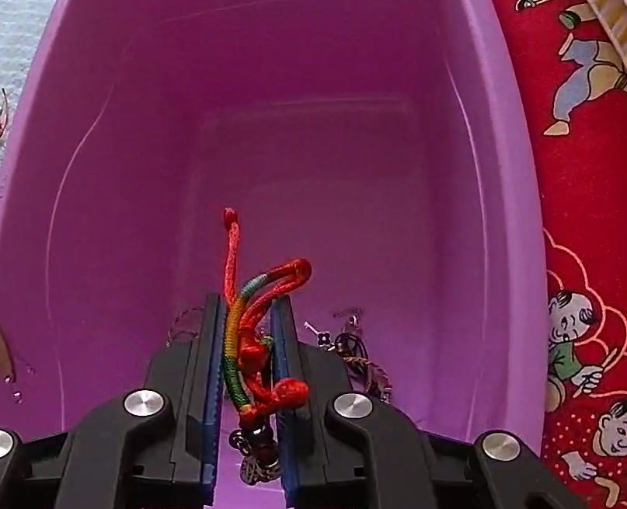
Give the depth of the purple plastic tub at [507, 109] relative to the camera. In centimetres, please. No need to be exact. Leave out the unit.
18

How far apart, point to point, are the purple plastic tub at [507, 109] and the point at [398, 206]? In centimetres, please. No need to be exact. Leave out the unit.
19

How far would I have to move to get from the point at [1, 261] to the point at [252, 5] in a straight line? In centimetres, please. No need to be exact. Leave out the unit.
23

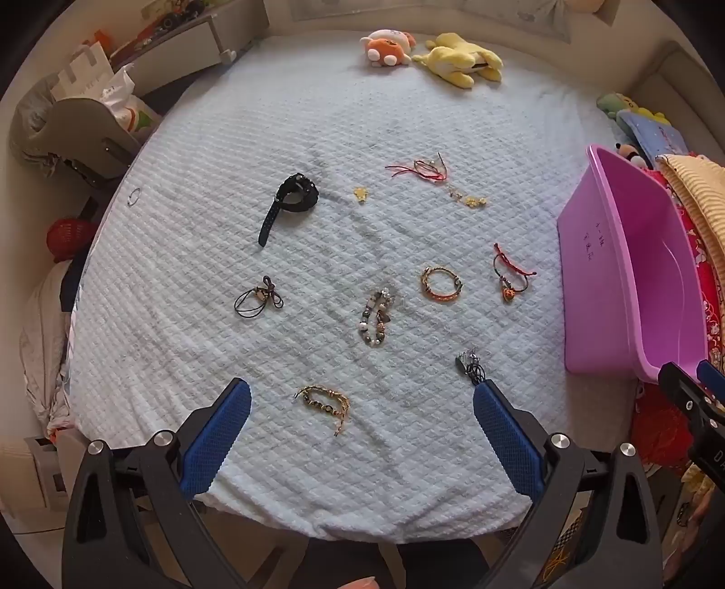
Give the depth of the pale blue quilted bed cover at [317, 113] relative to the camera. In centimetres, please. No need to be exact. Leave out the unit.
52

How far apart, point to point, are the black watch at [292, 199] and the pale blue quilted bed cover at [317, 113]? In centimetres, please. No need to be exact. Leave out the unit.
26

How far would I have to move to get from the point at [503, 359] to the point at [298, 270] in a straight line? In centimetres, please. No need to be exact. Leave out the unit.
33

